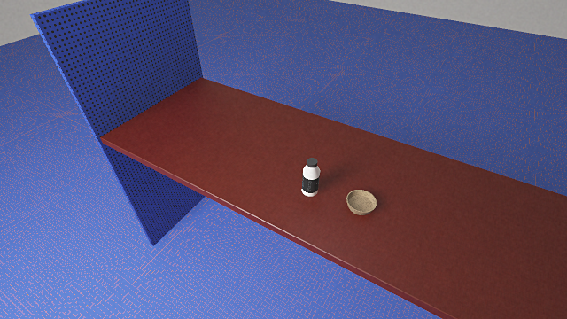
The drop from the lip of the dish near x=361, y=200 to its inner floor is 0.7 inches.
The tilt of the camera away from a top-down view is 48 deg.
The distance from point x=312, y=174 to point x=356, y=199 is 6.5 inches.
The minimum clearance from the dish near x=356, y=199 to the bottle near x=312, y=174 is 3.6 inches.
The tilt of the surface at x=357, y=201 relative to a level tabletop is 0 deg.
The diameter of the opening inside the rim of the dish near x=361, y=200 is 3.2 inches.
